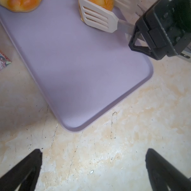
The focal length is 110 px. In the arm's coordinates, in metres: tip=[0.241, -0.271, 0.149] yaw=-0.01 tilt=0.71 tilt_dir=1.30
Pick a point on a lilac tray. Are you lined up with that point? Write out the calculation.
Lilac tray: at (78, 66)
Where the gripper would land if lowered straight down: (77, 135)
Error right in the picture: about -0.002 m
Error up in the picture: about 0.142 m
Picture right, in the arm's axes = (cos(yaw), sin(yaw)) = (cos(-0.01), sin(-0.01)) = (1.000, -0.010)
Picture up, in the arm's axes = (-sin(yaw), cos(yaw)) = (0.010, 1.000)
Move = error right * picture right + error up * picture up = -0.002 * (1.000, -0.010) + 0.142 * (0.010, 1.000) = (-0.001, 0.142) m
New position = tip + move = (0.241, -0.271) + (-0.001, 0.142) = (0.240, -0.129) m
Length of the move = sqrt((-0.001)^2 + 0.142^2) = 0.142 m
Lined up (within 0.02 m)? 0.142 >= 0.02, so no
